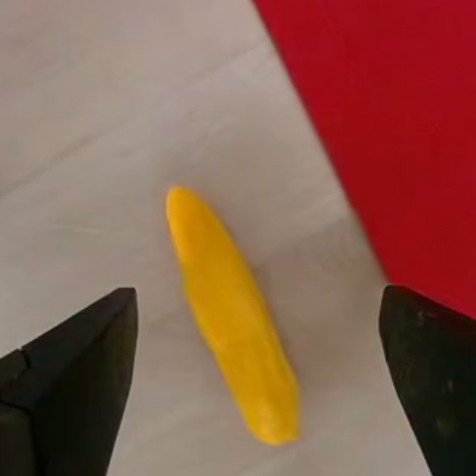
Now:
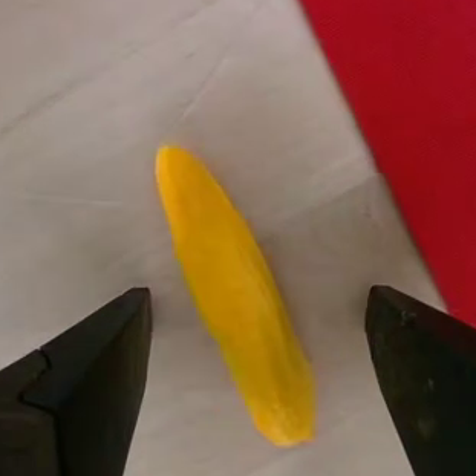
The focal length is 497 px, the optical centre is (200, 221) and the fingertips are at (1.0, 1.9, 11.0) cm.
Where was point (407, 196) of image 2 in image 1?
[376, 233]
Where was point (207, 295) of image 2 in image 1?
[206, 314]
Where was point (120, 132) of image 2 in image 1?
[134, 174]
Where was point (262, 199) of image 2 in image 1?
[255, 232]
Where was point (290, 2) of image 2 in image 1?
[279, 71]
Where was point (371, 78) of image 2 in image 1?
[345, 134]
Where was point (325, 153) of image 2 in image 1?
[308, 195]
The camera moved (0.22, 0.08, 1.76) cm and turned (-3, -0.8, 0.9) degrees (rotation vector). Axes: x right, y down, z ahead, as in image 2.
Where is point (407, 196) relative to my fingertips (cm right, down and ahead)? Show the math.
In image 1: (376, 233)
Lens distortion: small
Corrected for the turn = (376, 233) rotated by (3, 0.8, -0.9) degrees = (384, 204)
Shift in x = 384 − 407 = -23 px
Pixels from centre = 384 − 200 = 184 px
Depth = (focal length × move right − pixels from centre × move ahead) / shift = (497 × 0.22 − 184 × 1.76) / (-23) = (109.34 − 323.84) / (-23) = -214.5 / (-23) = 9.3 cm
Right of the camera = (x − centre x) × depth / focal length = (407 − 200) × 9.3 / 497 = 3.9 cm
Down from the camera = (y − centre y) × depth / focal length = (196 − 221) × 9.3 / 497 = -0.5 cm
From the fingertips = (right, down, depth) − fingertips = (3.9, -0.5, 9.3) − (1.0, 1.9, 11.0) = (2.9, -2.4, -1.7) cm
Between the fingers? no
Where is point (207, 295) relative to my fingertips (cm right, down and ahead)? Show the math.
In image 1: (206, 314)
Lens distortion: small
Corrected for the turn = (206, 314) rotated by (3, 0.8, -0.9) degrees = (214, 287)
Shift in y = 287 − 295 = -8 px, too small to triangulate
Depth by eye ≈ 9.9 cm
Right of the camera = (x − centre x) × depth / focal length = (207 − 200) × 9.9 / 497 = 0.1 cm
Down from the camera = (y − centre y) × depth / focal length = (295 − 221) × 9.9 / 497 = 1.5 cm
From the fingertips = (right, down, depth) − fingertips = (0.1, 1.5, 9.9) − (1.0, 1.9, 11.0) = (-0.9, -0.4, -1.1) cm
Between the fingers? yes
